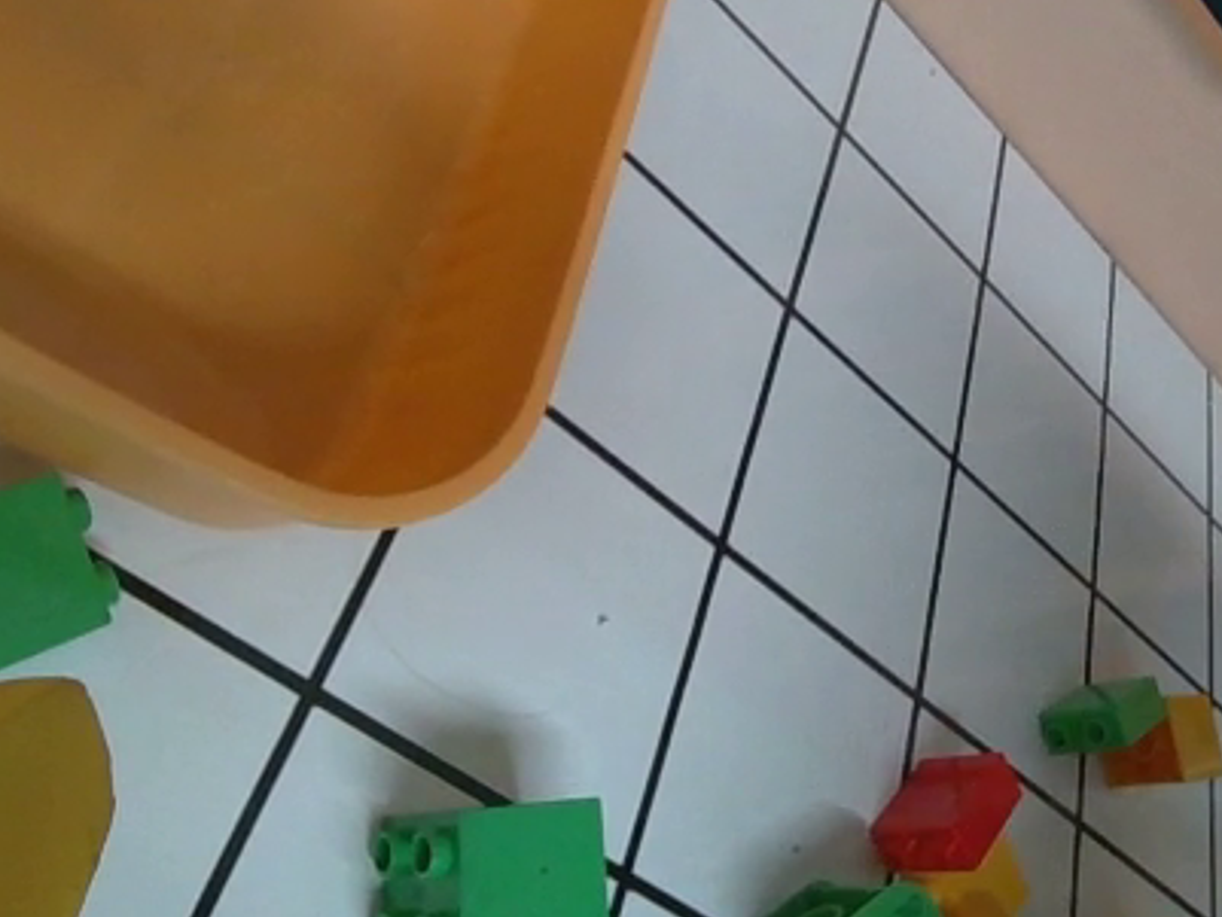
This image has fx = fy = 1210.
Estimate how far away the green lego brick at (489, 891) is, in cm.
26.2
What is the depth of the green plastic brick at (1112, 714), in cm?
47.6
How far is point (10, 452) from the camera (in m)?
0.24
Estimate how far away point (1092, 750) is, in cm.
44.8
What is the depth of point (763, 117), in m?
0.46
